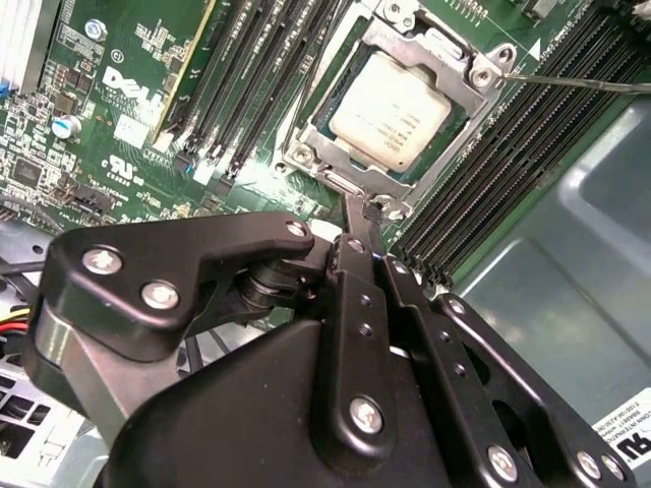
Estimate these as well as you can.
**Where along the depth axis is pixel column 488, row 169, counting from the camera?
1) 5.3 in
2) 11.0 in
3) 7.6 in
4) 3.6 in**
3

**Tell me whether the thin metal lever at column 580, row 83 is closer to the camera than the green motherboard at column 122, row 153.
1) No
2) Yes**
2

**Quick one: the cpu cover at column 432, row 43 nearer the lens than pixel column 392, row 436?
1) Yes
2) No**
2

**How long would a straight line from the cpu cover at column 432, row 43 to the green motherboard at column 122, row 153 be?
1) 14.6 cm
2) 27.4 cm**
1

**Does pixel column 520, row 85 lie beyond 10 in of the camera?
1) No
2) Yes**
1

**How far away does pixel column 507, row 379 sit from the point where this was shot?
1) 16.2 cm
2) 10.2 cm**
2

